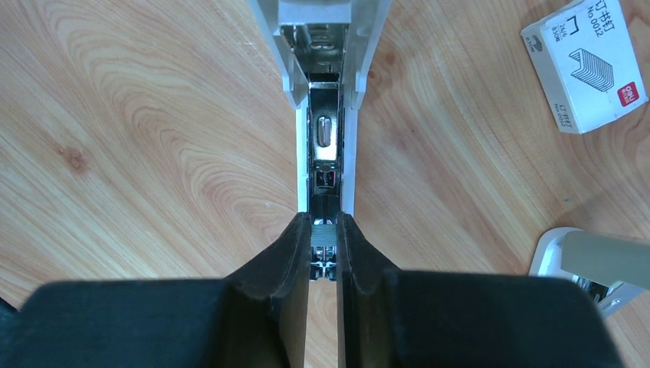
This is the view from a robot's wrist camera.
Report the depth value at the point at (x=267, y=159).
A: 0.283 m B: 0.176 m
B: 0.176 m
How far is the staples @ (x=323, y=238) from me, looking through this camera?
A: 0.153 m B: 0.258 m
A: 0.153 m
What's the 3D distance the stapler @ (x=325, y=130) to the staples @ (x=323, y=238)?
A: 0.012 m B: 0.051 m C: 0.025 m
B: 0.051 m
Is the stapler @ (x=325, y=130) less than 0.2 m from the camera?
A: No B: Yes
B: Yes
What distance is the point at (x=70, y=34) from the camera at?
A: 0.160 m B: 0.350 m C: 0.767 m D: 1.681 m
A: 0.160 m
